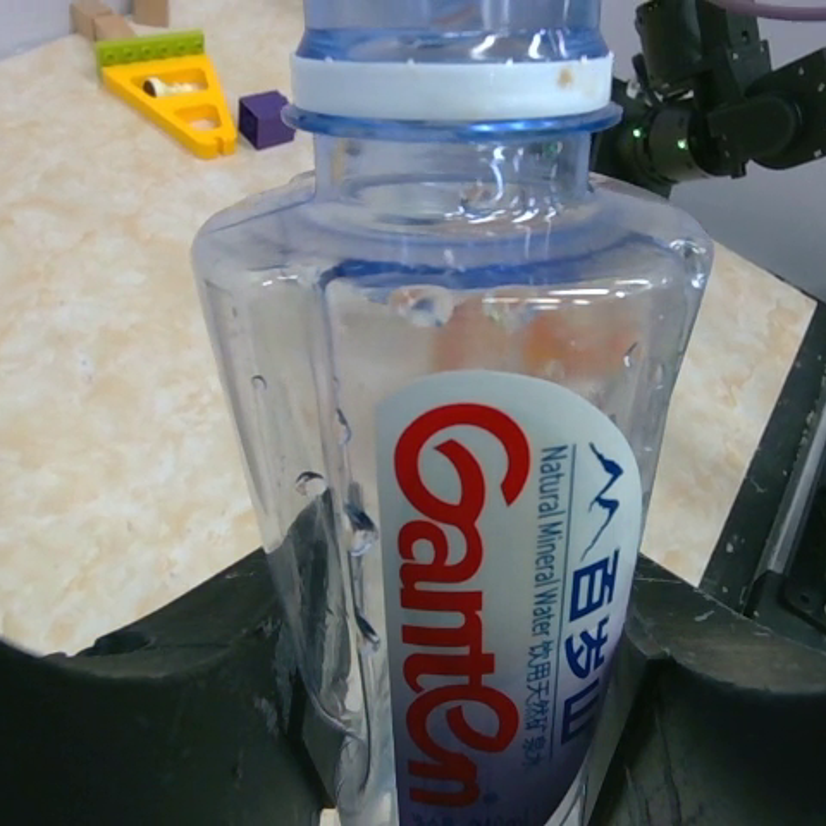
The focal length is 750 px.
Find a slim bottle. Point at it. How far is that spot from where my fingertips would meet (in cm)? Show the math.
Where the fingertips would meet: pixel (452, 509), depth ≈ 14.9 cm
Slim bottle: pixel (453, 291), depth ≈ 5.9 cm
Ahead = object depth - fingertip depth = 5.9 - 14.9 = -9.0 cm
Right of the fingertips ≈ 0.0 cm
Down from the fingertips ≈ -2.9 cm
Straight-line distance = sqrt(ahead^2 + right^2 + down^2) = sqrt((-9.0)^2 + 0.0^2 + (-2.9)^2) = 9.5 cm
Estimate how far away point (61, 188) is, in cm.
56.0
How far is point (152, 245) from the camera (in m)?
0.549
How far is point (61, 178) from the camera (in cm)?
56.7
